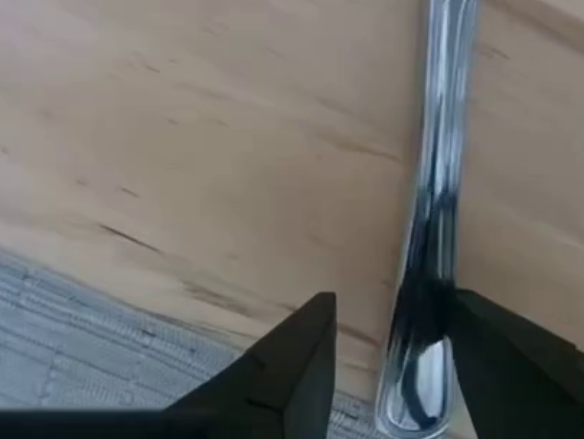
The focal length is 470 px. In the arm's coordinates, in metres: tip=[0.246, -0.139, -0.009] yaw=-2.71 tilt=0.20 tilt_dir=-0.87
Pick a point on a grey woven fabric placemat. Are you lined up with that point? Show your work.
Grey woven fabric placemat: pixel (6, 337)
Spot straight below the gripper: (391, 308)
Error right in the picture: about -0.094 m
Error up in the picture: about -0.008 m
Picture right, in the arm's axes = (cos(yaw), sin(yaw)) = (cos(-2.71), sin(-2.71)) = (-0.908, -0.418)
Picture up, in the arm's axes = (-sin(yaw), cos(yaw)) = (0.418, -0.908)
Move = error right * picture right + error up * picture up = -0.094 * (-0.908, -0.418) + (-0.008) * (0.418, -0.908) = (0.082, 0.047) m
Target = tip + move = (0.246, -0.139) + (0.082, 0.047) = (0.328, -0.092) m
Length of the move = sqrt(0.082^2 + 0.047^2) = 0.095 m
Lined up (within 0.02 m)? 0.095 >= 0.02, so no
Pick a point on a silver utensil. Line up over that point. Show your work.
Silver utensil: pixel (417, 379)
Spot straight below the gripper: (391, 308)
Error right in the picture: about 0.006 m
Error up in the picture: about -0.017 m
Picture right, in the arm's axes = (cos(yaw), sin(yaw)) = (cos(-2.71), sin(-2.71)) = (-0.908, -0.418)
Picture up, in the arm's axes = (-sin(yaw), cos(yaw)) = (0.418, -0.908)
Move = error right * picture right + error up * picture up = 0.006 * (-0.908, -0.418) + (-0.017) * (0.418, -0.908) = (-0.013, 0.013) m
Target = tip + move = (0.246, -0.139) + (-0.013, 0.013) = (0.233, -0.126) m
Length of the move = sqrt((-0.013)^2 + 0.013^2) = 0.018 m
Lined up to begin with (within 0.02 m)? 0.018 < 0.02, so yes
